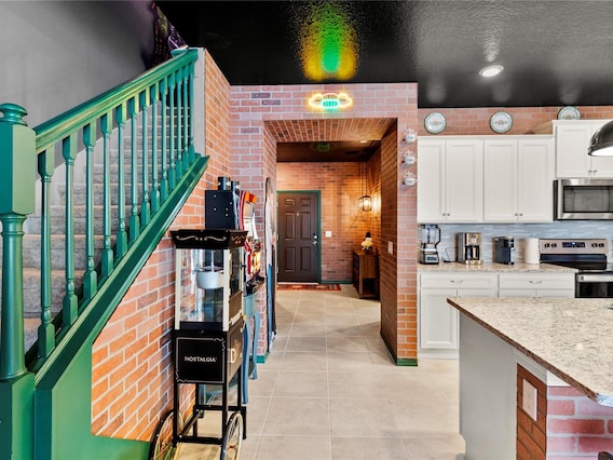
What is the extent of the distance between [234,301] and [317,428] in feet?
3.53

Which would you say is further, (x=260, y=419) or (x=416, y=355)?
(x=416, y=355)

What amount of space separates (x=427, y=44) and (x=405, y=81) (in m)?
0.67

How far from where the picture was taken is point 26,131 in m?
0.97

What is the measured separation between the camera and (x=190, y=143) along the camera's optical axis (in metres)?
2.37

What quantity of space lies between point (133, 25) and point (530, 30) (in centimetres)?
386

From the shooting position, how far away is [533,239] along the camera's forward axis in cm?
378

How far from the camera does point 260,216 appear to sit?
3.43 metres

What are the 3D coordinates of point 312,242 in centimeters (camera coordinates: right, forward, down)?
(14, 761, 28)

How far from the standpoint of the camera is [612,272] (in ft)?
10.6

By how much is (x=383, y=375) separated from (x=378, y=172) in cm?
427

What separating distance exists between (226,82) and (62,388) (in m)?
2.82

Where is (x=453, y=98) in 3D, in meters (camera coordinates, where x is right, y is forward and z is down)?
(1.66, 3.72, -1.48)

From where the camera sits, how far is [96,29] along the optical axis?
317cm

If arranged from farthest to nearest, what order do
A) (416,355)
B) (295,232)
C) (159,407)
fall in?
(295,232)
(416,355)
(159,407)

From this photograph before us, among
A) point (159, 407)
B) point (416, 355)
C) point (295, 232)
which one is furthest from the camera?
point (295, 232)

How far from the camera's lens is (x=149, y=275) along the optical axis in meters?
1.74

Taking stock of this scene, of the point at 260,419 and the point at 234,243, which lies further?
the point at 260,419

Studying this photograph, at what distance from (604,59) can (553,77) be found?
15.4 inches

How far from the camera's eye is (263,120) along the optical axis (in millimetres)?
3385

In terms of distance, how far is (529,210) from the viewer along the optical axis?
3649 millimetres

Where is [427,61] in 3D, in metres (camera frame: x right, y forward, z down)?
(1.06, 2.87, -1.47)

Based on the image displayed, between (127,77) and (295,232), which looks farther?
(295,232)
